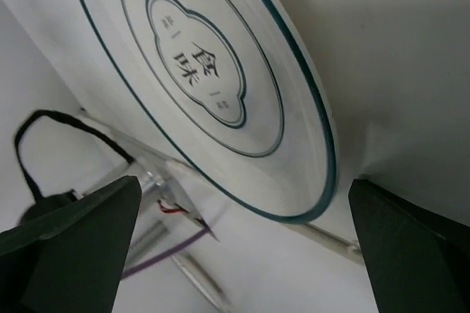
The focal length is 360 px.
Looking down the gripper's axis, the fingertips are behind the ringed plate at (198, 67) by 2.4 inches.
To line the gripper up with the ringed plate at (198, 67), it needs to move 0.9 inches left.
